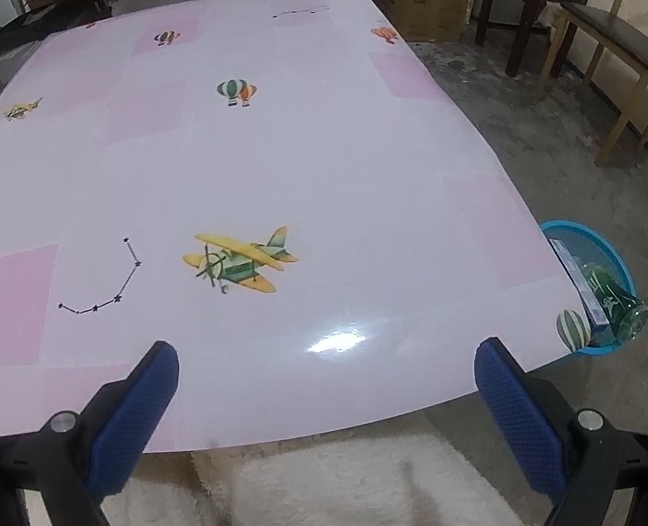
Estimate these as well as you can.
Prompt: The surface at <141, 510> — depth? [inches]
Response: Close to 6.4 inches.

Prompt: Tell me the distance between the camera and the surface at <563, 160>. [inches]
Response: About 38.5 inches.

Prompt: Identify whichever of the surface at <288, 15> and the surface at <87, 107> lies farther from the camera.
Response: The surface at <288, 15>, it's more distant.

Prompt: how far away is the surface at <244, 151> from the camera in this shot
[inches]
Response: About 11.2 inches from the camera.

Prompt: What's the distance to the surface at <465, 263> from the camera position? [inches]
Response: The depth is 9.0 inches.

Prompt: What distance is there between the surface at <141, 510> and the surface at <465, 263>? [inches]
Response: 9.8 inches

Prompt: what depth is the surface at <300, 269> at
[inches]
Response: 8.9 inches.

